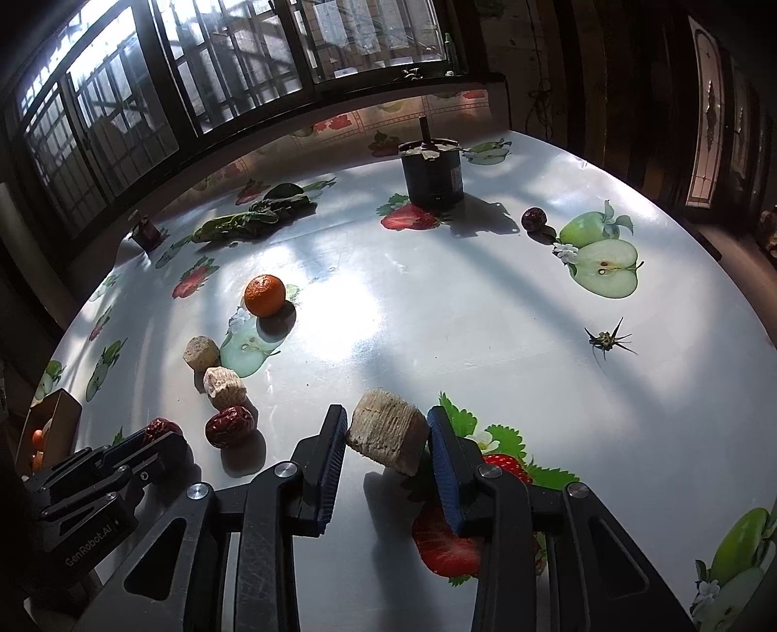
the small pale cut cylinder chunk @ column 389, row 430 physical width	0.031 metres
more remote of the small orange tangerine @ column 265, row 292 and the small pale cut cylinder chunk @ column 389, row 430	The small orange tangerine
